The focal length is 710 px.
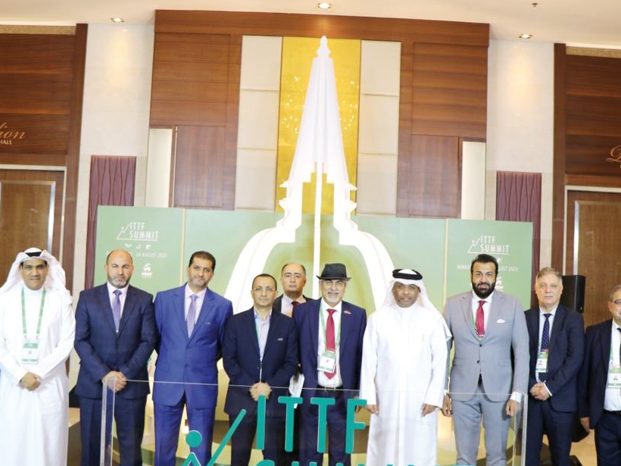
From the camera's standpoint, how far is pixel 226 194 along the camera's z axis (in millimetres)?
7855

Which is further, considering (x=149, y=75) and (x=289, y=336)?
(x=149, y=75)

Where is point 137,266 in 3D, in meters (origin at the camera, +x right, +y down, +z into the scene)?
(-1.63, 0.31, 6.74)

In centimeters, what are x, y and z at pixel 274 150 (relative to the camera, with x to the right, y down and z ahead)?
(-40, -91, 790)

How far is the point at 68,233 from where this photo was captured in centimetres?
818

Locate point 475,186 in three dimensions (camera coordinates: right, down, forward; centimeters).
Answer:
(184, -52, 794)

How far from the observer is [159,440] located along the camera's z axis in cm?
304

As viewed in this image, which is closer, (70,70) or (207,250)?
(207,250)

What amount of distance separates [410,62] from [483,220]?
2.17 m

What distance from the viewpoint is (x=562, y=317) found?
409 centimetres

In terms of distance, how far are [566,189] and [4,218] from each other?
666cm

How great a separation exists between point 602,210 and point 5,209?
710cm

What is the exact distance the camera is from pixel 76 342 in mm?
4051

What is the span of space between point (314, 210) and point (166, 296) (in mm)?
2278

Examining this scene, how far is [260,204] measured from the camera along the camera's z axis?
7.84 m

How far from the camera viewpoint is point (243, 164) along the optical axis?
311 inches

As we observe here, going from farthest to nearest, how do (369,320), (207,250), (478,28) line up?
(478,28) → (207,250) → (369,320)

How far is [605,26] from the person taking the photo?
25.7 ft

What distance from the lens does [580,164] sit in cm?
834

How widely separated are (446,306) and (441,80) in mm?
4364

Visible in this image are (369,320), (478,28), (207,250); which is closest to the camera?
(369,320)

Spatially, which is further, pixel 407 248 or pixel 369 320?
pixel 407 248

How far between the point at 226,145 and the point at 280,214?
4.87ft
